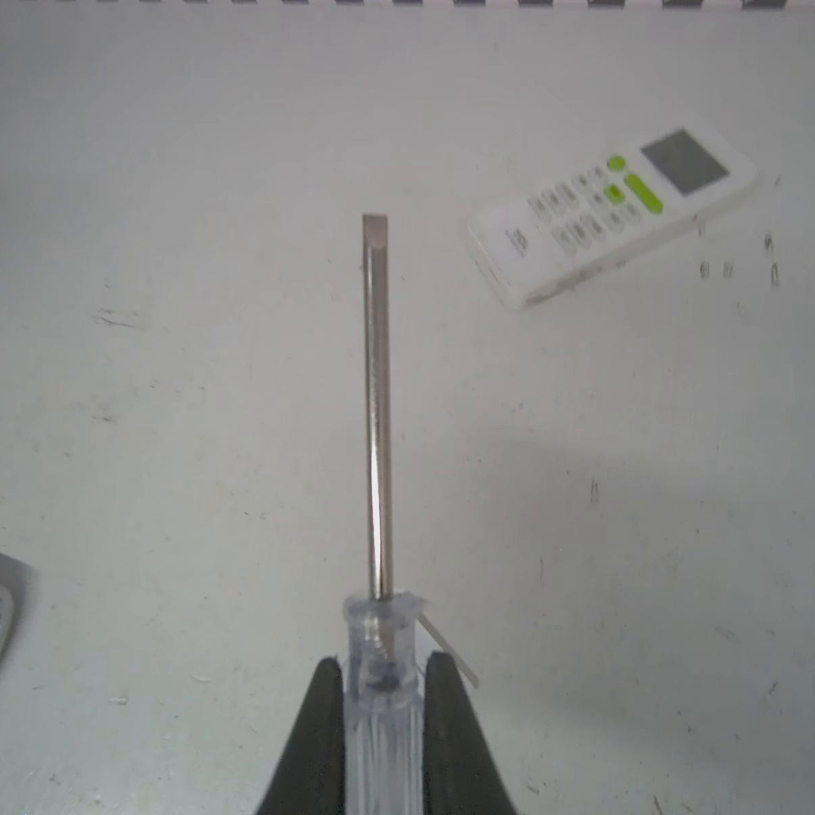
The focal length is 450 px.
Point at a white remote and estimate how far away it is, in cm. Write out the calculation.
Pixel: (630, 199)
Edges: (481, 269), (733, 148)
Span in the image = √((733 - 481)² + (269 - 148)²) = 280 px
Physical span ≈ 14.7 cm
Distance = focal length · physical span / span in the image = 450 · 14.7 / 280 = 23.6 cm
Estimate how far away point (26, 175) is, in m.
0.337
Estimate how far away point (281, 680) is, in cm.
18.6
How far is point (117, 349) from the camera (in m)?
0.263
